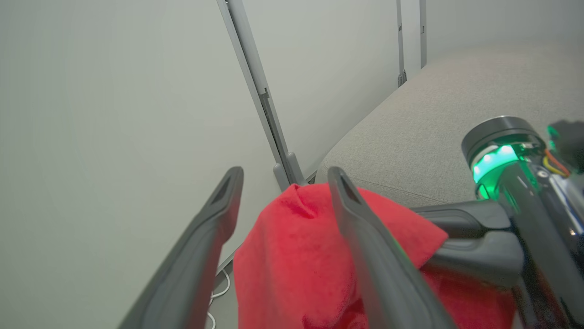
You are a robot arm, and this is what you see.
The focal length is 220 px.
Which is closer to the camera if you compare the spot at pixel (x=355, y=75) and the spot at pixel (x=131, y=76)?
spot at pixel (x=131, y=76)
Can you measure the spot at pixel (x=402, y=226) to the spot at pixel (x=130, y=234), in centimeters?
61.8
Report the depth value at the spot at pixel (x=423, y=42). Use centimeters.
131.7
